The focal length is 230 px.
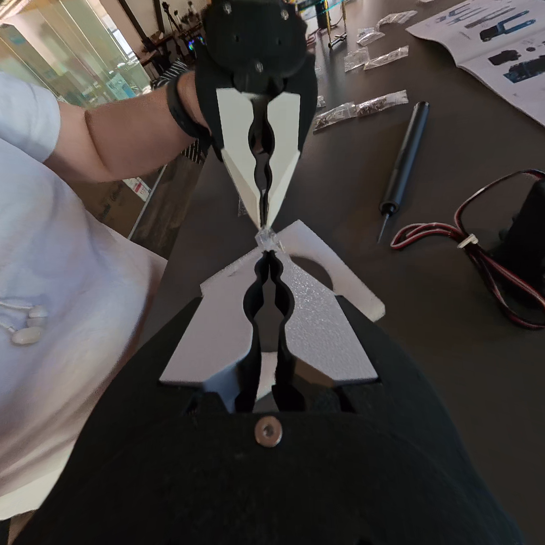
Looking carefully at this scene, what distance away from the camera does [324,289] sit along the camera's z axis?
0.100 metres

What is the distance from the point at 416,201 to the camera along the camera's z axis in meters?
0.199

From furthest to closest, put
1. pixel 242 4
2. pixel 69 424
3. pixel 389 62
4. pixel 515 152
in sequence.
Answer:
pixel 389 62
pixel 69 424
pixel 515 152
pixel 242 4

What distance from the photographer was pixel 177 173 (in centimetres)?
312.8

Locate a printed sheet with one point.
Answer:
[486,44]

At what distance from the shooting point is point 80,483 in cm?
4.6

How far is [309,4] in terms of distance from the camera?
49.1cm

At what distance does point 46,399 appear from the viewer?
19.1cm

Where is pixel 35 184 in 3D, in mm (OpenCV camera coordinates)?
(-233, -86, 224)

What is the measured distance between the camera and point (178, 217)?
8.149ft

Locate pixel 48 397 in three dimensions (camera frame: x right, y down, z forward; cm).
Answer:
(-18.9, 10.6, 19.3)

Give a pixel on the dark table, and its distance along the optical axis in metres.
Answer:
(448,363), 0.132 metres

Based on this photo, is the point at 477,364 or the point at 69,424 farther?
the point at 69,424

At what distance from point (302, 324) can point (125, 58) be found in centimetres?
456.8

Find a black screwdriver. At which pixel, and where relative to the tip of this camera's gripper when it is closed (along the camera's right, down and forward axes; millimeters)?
[404,165], offset (123, -85, 57)

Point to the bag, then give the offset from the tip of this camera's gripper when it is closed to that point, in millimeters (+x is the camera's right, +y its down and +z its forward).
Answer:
[267, 239], offset (-2, -11, 16)

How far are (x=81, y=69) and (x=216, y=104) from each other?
145.21 inches

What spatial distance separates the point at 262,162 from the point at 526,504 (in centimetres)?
37.1

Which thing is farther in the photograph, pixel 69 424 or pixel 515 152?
pixel 69 424

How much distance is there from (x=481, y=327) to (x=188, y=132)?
0.343m

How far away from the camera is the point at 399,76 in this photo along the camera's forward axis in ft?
1.062
